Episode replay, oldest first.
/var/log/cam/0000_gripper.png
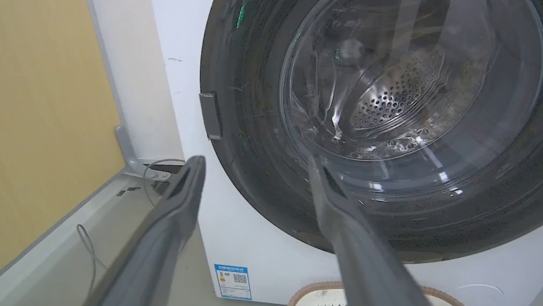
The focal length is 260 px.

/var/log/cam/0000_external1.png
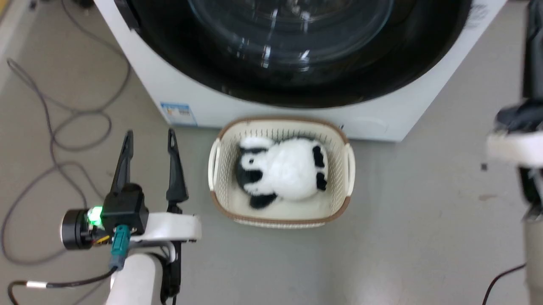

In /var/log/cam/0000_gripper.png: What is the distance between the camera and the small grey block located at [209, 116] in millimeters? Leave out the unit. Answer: 330
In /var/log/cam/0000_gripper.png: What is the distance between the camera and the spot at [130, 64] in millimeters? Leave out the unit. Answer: 910
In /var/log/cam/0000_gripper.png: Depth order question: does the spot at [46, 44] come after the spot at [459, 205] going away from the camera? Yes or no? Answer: yes
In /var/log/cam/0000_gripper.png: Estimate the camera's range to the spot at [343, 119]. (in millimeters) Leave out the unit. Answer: 399
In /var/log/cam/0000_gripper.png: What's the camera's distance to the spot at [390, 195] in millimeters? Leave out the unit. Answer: 402
